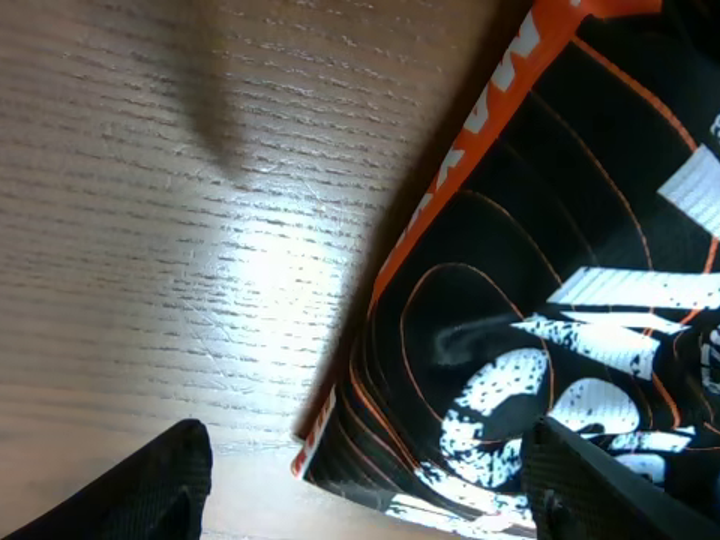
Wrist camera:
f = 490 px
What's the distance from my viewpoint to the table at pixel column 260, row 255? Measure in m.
0.137 m
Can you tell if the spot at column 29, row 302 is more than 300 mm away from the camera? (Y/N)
N
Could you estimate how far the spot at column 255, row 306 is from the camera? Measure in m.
0.147 m
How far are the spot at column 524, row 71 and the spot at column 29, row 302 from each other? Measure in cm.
14.1 cm
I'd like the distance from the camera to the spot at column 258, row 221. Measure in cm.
13.1 cm
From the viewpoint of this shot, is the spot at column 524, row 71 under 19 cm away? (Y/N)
Y
